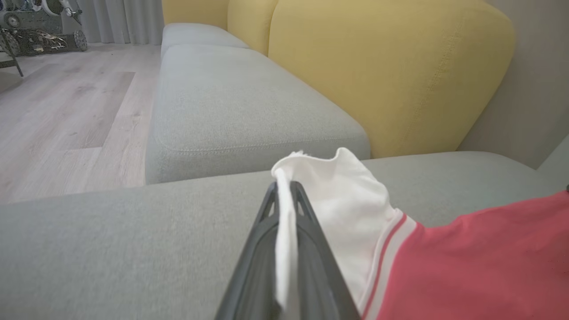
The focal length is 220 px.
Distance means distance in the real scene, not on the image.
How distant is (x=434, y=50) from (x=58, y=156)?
4.386 feet

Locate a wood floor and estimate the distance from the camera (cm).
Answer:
[66,111], 113.4 cm

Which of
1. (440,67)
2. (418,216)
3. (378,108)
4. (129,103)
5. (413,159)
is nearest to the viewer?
(418,216)

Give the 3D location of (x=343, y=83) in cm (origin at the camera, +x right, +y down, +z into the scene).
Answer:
(20.3, -29.6, 74.3)

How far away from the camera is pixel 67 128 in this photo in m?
1.010

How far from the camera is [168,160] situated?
41.8 centimetres

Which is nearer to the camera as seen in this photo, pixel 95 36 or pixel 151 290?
pixel 151 290

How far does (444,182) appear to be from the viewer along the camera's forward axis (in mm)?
360

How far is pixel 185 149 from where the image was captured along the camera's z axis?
42.2 centimetres

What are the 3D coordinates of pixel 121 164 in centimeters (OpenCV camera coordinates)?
(-66.3, -1.9, 86.4)

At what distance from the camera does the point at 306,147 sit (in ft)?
1.681

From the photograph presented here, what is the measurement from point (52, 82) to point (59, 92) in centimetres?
26.6

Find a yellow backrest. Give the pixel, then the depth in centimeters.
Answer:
(378, 66), 61.4 centimeters

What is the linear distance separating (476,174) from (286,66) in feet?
3.241

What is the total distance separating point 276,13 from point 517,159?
1.271m

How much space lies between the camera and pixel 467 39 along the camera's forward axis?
0.455 meters

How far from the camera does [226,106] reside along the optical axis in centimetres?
53.4

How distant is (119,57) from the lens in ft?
7.038

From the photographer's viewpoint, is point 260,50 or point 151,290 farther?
point 260,50
